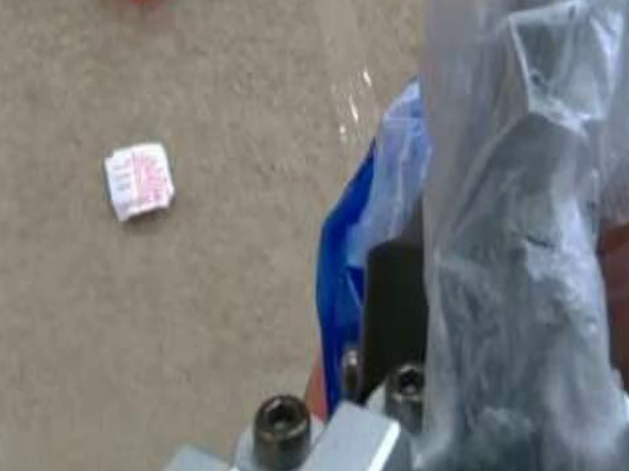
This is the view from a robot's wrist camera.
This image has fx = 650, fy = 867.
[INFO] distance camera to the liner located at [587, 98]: 10.0 centimeters
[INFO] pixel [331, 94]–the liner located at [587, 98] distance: 52.3 centimeters
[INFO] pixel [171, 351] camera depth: 49.4 centimeters
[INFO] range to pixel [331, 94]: 61.6 centimeters
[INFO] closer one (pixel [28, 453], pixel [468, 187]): Pixel [468, 187]
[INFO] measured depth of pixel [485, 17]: 10.8 centimeters
